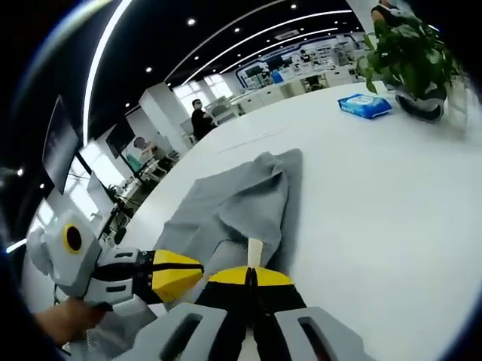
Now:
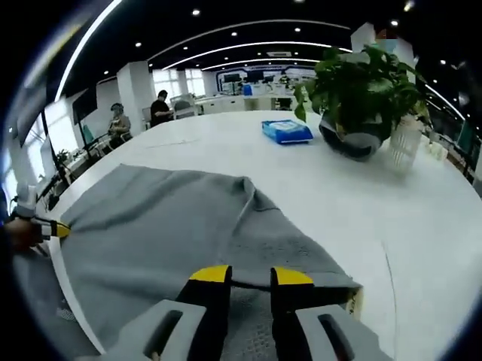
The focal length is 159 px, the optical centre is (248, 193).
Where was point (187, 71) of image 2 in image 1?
[206, 78]
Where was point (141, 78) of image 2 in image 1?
[166, 98]
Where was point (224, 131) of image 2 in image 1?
[302, 117]
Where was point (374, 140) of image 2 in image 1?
[441, 102]
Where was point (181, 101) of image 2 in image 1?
[216, 107]
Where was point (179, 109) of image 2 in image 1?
[217, 114]
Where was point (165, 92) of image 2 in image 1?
[199, 100]
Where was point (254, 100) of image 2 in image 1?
[287, 85]
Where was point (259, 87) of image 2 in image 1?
[287, 71]
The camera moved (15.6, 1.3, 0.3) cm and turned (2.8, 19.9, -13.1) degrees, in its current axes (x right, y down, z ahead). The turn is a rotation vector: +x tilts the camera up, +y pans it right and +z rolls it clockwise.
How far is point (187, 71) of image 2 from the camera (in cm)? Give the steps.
Match in image 1: (206, 78)
Lens distortion: too large to triangulate
Estimated depth ≈ 464.8 cm
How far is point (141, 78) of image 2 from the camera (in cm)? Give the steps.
Match in image 1: (166, 98)
Lens distortion: too large to triangulate
Estimated depth ≈ 254.8 cm
